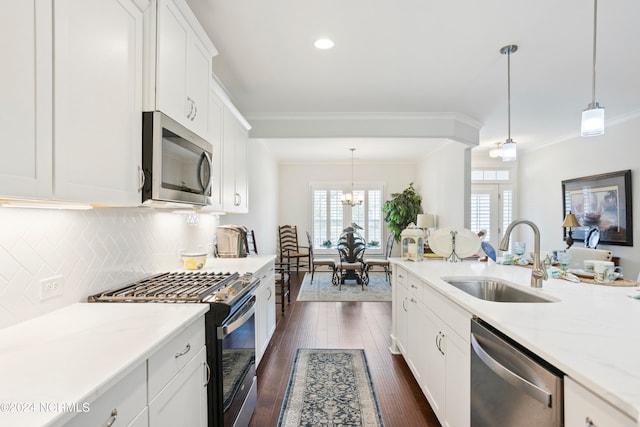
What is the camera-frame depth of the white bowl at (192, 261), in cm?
251.8
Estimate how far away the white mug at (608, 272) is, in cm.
202.3
